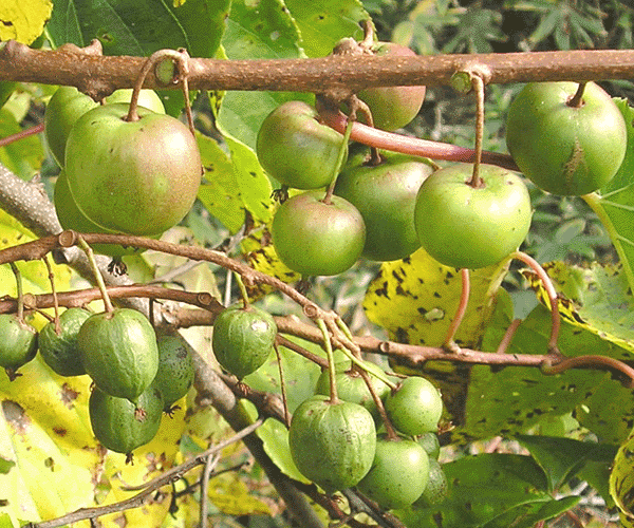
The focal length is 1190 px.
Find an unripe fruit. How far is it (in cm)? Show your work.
Pixel: (132, 169)
Edge pixels: (69, 137), (193, 201)
Size in pixels = sqrt((193 - 69)^2 + (201 - 137)^2) = 140 px
Real size ≈ 2.8 cm
Depth = focal length * real size / size in pixels = 1190 * 2.8 / 140 = 23.8 cm
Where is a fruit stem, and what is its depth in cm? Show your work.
Pixel: (478, 129)
Edge pixels: (477, 188), (479, 75)
Size in pixels = sqrt((479 - 477)^2 + (188 - 75)^2) = 113 px
Real size ≈ 2.3 cm
Depth = focal length * real size / size in pixels = 1190 * 2.3 / 113 = 24.2 cm
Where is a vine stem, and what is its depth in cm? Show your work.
Pixel: (410, 144)
Edge pixels: (321, 118), (518, 169)
Size in pixels = sqrt((518 - 321)^2 + (169 - 118)^2) = 203 px
Real size ≈ 4.5 cm
Depth = focal length * real size / size in pixels = 1190 * 4.5 / 203 = 26.4 cm
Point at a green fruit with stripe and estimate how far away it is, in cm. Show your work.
Pixel: (119, 352)
Edge pixels: (105, 312), (137, 401)
Size in pixels = sqrt((137 - 105)^2 + (401 - 312)^2) = 95 px
Real size ≈ 2.0 cm
Depth = focal length * real size / size in pixels = 1190 * 2.0 / 95 = 25.1 cm
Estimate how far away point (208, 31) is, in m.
0.302
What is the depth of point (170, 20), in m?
0.305
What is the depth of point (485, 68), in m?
0.242
